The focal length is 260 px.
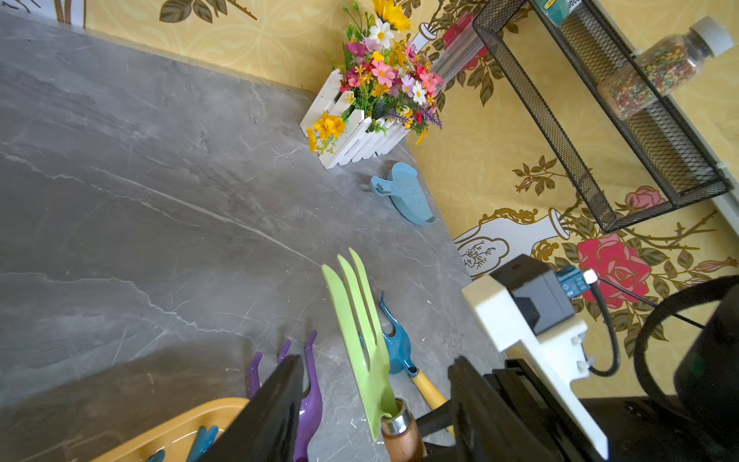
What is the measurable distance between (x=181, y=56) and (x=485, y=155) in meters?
0.61

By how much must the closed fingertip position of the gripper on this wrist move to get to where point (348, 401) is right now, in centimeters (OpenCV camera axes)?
(-2.7, 14.6, 20.8)

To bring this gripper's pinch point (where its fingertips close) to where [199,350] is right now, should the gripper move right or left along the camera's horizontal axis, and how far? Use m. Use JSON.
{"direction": "left", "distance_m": 0.159}

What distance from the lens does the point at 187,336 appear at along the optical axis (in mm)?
236

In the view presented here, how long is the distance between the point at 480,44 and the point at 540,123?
265 millimetres

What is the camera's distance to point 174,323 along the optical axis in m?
0.23

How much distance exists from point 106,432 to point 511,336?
0.28m

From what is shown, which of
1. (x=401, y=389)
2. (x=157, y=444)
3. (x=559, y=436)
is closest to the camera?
(x=559, y=436)

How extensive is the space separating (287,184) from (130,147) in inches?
6.77

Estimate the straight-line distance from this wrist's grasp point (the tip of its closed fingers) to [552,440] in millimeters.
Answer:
113

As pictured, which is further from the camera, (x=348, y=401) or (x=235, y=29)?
(x=235, y=29)

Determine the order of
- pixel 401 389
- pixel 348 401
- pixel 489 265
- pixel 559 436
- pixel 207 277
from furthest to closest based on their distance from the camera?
pixel 489 265 > pixel 401 389 > pixel 348 401 > pixel 207 277 > pixel 559 436

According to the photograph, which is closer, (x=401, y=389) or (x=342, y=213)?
(x=401, y=389)

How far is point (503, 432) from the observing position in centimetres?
6.0

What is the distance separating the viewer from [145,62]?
1.061 ft

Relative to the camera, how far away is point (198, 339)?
241 millimetres

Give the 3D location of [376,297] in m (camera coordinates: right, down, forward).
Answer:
(0.008, 0.106, 0.398)

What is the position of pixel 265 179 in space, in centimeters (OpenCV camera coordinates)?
(-14.8, -5.8, 36.2)

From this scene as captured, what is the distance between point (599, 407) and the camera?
0.15 metres

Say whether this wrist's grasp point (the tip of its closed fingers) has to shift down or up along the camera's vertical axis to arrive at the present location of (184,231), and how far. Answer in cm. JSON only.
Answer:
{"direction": "up", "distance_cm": 4.3}

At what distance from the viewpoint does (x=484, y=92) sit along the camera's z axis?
1.997 ft

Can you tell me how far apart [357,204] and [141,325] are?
318 millimetres

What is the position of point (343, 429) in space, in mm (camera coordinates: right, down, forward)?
(-31, 215, 287)

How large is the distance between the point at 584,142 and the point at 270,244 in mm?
592

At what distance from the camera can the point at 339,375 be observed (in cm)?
31.0

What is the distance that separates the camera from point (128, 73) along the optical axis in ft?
1.00

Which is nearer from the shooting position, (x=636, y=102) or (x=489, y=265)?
(x=636, y=102)
